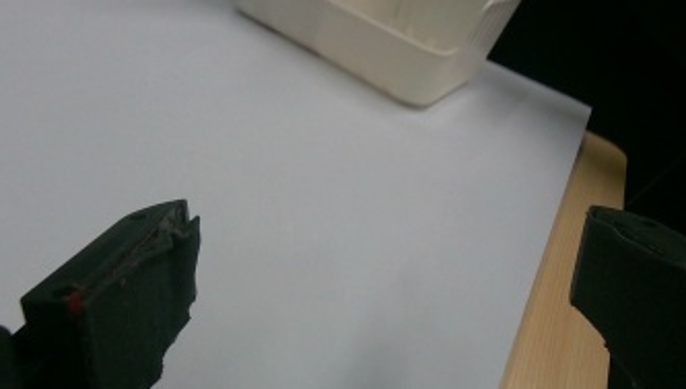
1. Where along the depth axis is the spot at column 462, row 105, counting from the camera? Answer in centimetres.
39.6
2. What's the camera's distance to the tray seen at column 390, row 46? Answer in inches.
13.4
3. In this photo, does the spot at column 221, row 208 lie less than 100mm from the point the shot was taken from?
no
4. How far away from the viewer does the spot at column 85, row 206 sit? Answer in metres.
0.198
